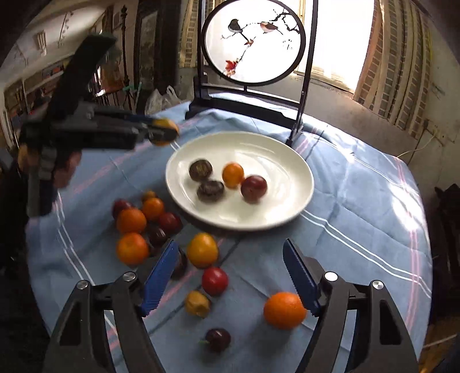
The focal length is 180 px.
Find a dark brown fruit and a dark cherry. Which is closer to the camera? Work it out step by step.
Dark brown fruit: at (200, 170), depth ≈ 29.3 cm
Dark cherry: at (219, 338), depth ≈ 12.7 cm
Compare the depths: 12.7 < 29.3
Closer to the camera: dark cherry
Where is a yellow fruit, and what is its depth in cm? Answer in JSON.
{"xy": [197, 303], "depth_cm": 15.2}
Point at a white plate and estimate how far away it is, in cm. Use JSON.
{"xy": [262, 155], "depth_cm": 36.3}
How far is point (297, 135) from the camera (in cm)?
44.8
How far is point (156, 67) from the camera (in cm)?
116.8
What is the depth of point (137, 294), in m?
0.062
